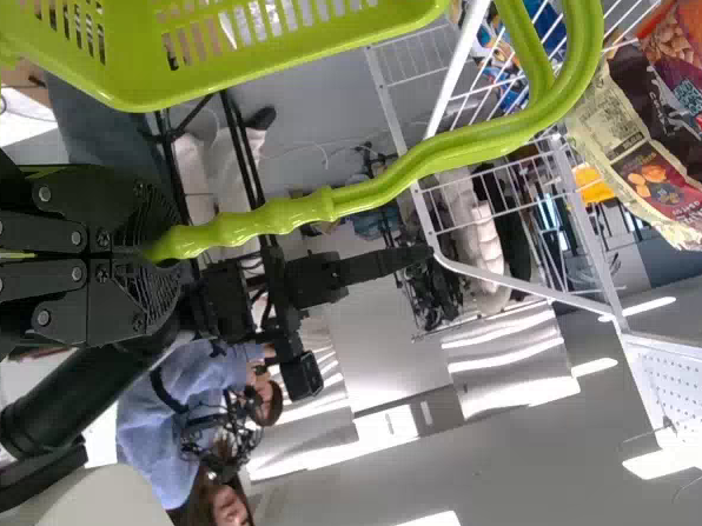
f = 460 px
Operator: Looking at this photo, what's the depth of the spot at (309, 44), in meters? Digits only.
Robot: 0.320
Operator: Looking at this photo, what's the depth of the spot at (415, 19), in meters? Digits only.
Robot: 0.299
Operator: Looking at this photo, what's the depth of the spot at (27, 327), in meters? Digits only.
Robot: 0.122
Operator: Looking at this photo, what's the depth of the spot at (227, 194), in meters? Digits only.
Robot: 2.155
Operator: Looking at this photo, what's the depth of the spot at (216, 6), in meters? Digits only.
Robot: 0.329
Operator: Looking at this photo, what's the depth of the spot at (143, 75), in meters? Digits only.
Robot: 0.324
